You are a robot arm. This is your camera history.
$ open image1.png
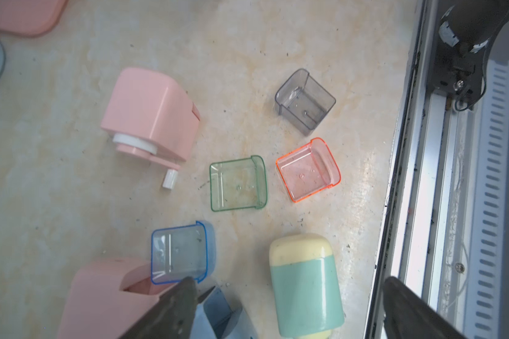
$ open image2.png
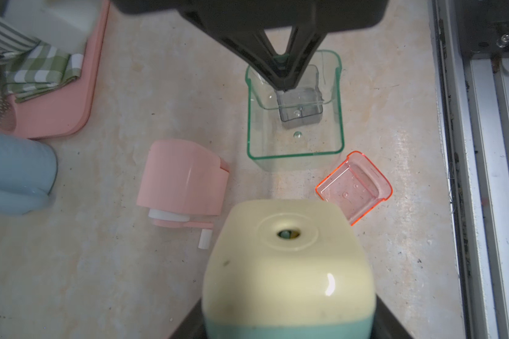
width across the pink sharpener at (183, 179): 79 millimeters
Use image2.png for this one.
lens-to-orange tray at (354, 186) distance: 228 millimeters
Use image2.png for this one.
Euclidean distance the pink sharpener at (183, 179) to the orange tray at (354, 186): 173 millimeters
